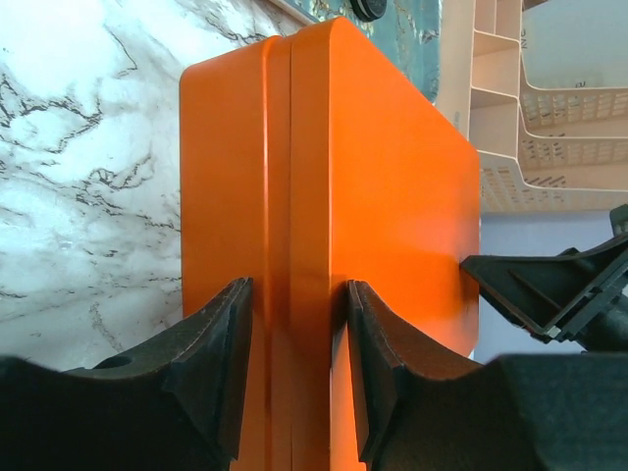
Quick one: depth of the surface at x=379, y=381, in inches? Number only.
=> 2.5
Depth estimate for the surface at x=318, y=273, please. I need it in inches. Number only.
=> 5.4
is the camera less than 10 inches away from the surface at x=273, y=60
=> Yes
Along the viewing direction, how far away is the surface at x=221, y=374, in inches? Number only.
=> 3.6
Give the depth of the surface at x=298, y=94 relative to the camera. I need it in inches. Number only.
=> 5.5
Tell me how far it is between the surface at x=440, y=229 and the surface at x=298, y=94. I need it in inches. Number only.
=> 6.5
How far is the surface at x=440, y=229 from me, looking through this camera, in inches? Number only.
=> 10.6
